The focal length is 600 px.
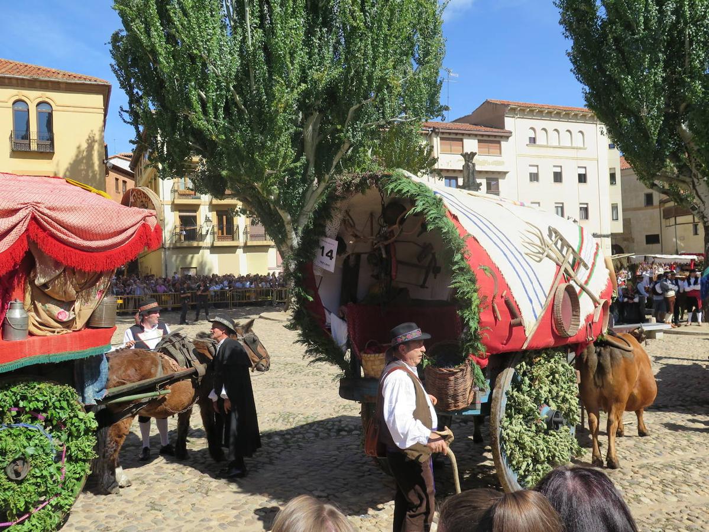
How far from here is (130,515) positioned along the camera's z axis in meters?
5.88

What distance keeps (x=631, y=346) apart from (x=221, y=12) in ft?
58.5

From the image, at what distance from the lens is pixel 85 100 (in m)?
28.5

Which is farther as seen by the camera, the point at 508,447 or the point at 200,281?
the point at 200,281

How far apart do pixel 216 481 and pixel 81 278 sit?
291cm

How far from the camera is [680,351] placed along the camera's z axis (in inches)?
613

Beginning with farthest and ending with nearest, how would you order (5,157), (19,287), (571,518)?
(5,157) → (19,287) → (571,518)

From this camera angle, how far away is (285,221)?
2295 cm

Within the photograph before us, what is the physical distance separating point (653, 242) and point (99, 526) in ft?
183

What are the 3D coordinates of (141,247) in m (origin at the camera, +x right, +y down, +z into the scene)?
(-2.02, -0.17, 5.72)

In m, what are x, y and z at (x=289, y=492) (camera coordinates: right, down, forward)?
(-0.70, 2.43, 6.48)

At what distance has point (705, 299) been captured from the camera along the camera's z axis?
1019 cm

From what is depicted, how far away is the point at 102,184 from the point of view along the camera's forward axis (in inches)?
1144

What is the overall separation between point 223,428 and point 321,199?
353 cm

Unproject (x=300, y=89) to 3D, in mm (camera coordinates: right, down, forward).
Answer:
(-1846, -5990, 20469)

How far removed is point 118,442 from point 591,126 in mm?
49529

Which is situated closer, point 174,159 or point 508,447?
point 508,447

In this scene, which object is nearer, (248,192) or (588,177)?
(248,192)

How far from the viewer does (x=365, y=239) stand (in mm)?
7051

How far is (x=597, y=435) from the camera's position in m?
7.25

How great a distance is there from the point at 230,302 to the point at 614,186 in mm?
35708

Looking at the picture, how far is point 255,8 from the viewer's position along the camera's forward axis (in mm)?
20703

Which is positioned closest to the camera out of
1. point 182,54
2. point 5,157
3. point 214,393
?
point 214,393
